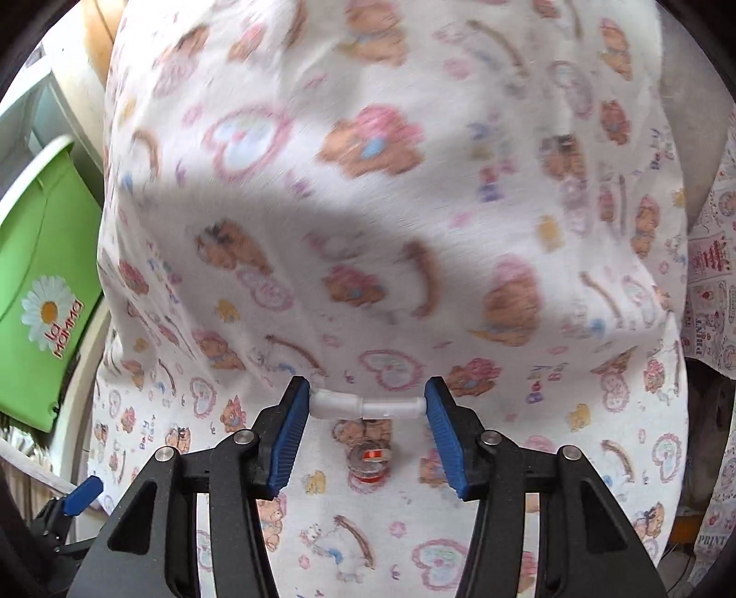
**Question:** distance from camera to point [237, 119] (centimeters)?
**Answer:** ~7.8 cm.

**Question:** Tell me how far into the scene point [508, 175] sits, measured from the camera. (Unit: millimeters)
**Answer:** ~91 mm.

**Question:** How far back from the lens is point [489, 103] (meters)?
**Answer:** ~0.082 m.

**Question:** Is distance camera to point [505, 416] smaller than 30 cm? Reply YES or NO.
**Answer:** YES.

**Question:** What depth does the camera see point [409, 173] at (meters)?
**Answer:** ~0.079 m.

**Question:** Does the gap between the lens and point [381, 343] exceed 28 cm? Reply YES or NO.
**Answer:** NO.

